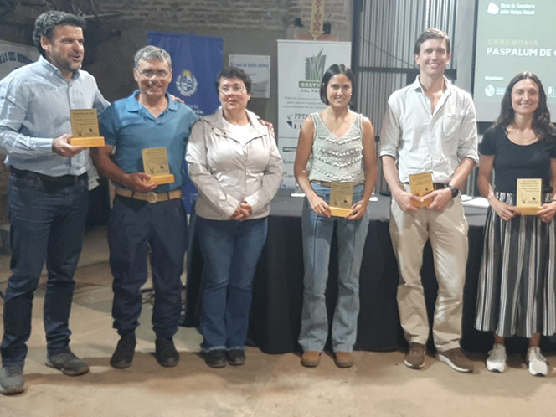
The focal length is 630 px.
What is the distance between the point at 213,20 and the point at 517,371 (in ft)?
16.9

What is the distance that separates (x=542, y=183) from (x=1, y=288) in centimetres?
363

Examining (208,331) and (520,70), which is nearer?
(208,331)

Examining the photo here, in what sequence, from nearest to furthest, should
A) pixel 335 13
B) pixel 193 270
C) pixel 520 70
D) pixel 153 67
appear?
pixel 153 67
pixel 193 270
pixel 520 70
pixel 335 13

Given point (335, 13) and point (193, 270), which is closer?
point (193, 270)

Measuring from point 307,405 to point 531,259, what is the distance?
1192 mm

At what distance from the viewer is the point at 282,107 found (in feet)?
19.9

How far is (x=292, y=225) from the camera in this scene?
122 inches

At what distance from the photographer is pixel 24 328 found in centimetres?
280

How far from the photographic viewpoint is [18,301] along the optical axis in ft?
9.02

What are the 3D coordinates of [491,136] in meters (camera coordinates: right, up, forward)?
(0.98, 0.33, 2.82)

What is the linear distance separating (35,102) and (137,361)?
1.29 metres

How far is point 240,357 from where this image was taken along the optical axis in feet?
10.0

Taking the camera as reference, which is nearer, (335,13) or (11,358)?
(11,358)

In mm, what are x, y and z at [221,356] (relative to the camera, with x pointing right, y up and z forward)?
(-263, -697, 3036)

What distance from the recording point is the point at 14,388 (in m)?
2.76

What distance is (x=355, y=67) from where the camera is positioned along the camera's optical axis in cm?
636

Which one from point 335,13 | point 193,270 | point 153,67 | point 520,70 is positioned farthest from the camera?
point 335,13

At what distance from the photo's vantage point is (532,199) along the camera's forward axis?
2655 mm

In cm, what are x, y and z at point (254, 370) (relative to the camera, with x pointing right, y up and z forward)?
(-11, -76, 301)

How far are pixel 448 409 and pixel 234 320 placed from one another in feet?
3.46

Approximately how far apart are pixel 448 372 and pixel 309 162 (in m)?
1.18

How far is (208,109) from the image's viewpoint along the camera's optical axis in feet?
20.4
